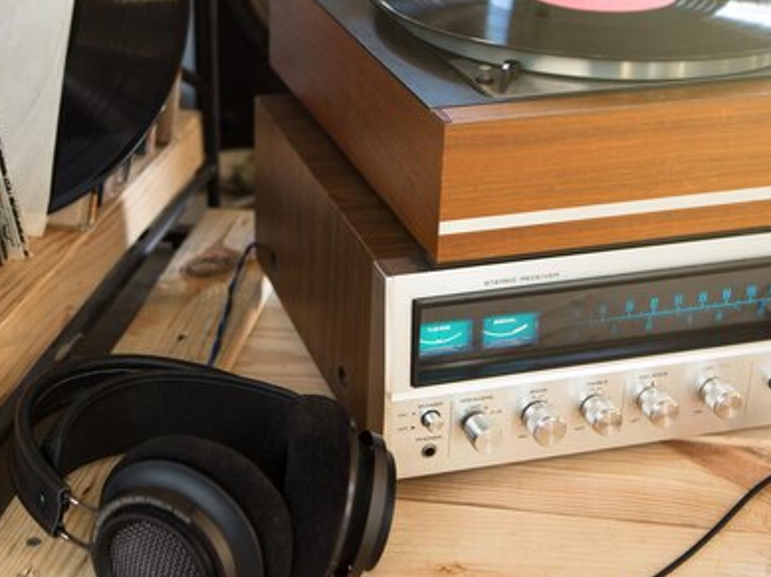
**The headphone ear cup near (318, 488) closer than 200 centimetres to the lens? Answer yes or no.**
yes

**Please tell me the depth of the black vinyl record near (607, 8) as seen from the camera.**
roughly 116.5 centimetres

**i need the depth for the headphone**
roughly 100.1 centimetres

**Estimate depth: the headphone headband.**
roughly 121.2 centimetres

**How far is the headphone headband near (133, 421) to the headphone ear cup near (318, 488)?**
roughly 20.4 centimetres

